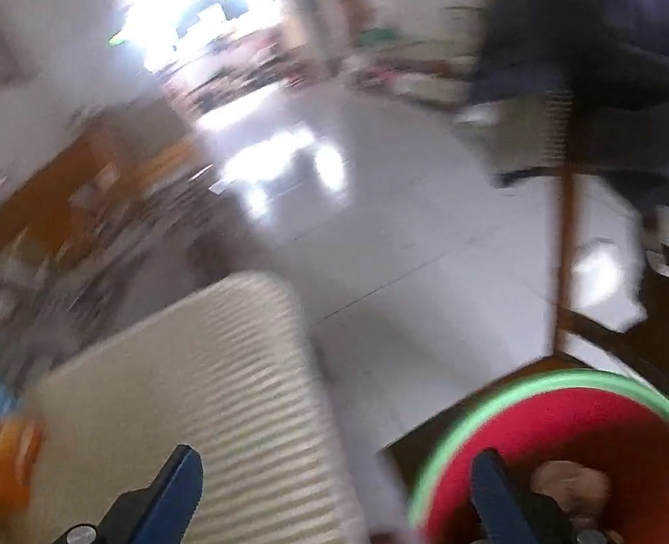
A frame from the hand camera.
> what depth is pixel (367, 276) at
approximately 157 cm
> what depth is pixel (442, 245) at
approximately 157 cm
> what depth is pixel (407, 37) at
approximately 302 cm
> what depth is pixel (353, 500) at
approximately 20 cm
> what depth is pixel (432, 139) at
approximately 233 cm
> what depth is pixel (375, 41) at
approximately 330 cm
